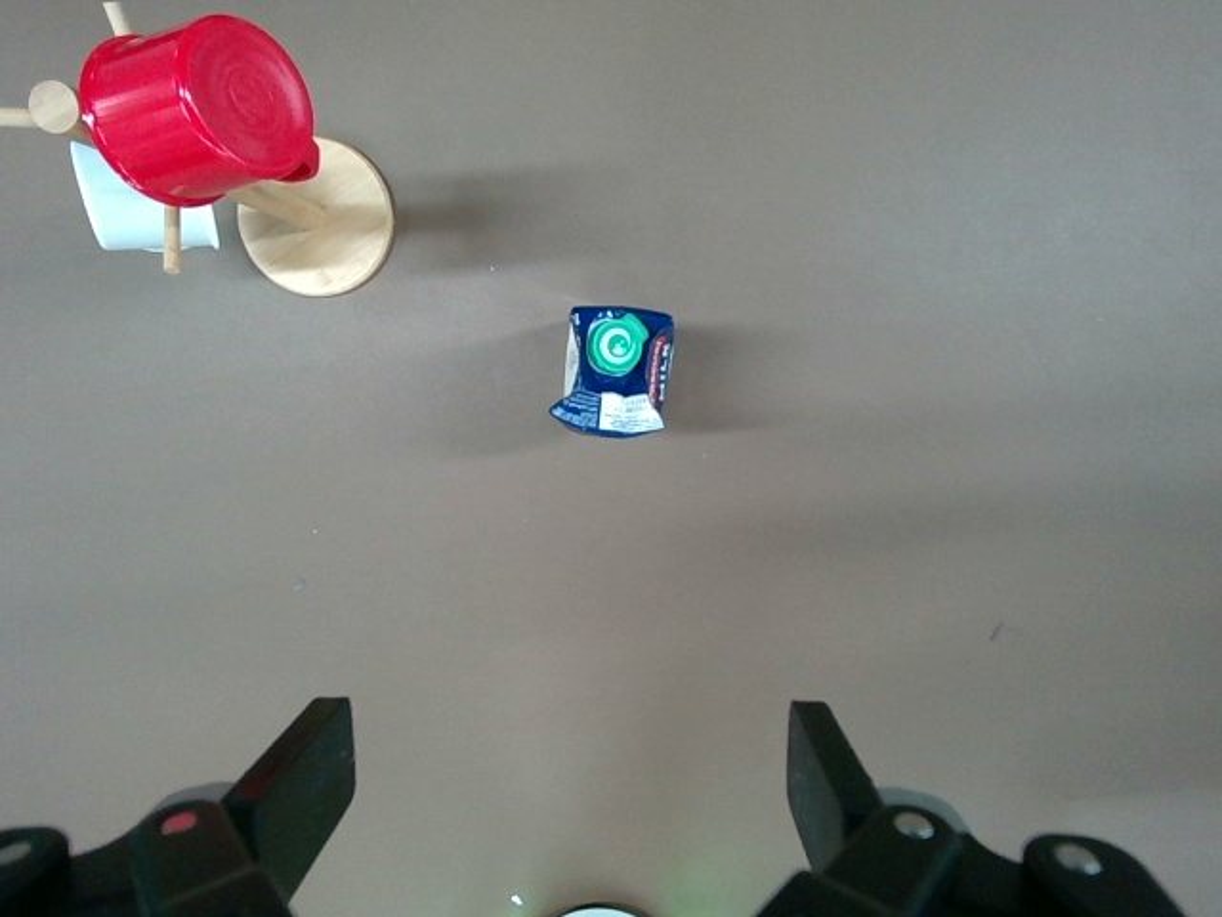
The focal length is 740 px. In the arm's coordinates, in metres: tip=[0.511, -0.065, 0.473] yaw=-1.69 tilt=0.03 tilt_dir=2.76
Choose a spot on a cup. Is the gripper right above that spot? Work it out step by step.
Cup: pixel (128, 220)
Spot straight below the gripper: (610, 471)
Error right in the picture ≈ -0.279 m
Error up in the picture ≈ 0.179 m
Picture right, in the arm's axes = (cos(yaw), sin(yaw)) = (cos(-1.69), sin(-1.69)) = (-0.119, -0.993)
Picture up, in the arm's axes = (-sin(yaw), cos(yaw)) = (0.993, -0.119)
Move = error right * picture right + error up * picture up = -0.279 * (-0.119, -0.993) + 0.179 * (0.993, -0.119) = (0.211, 0.256) m
Target = tip + move = (0.511, -0.065) + (0.211, 0.256) = (0.722, 0.191) m
Distance to move = sqrt(0.211^2 + 0.256^2) = 0.332 m
Lined up (within 0.02 m)? 0.332 >= 0.02, so no
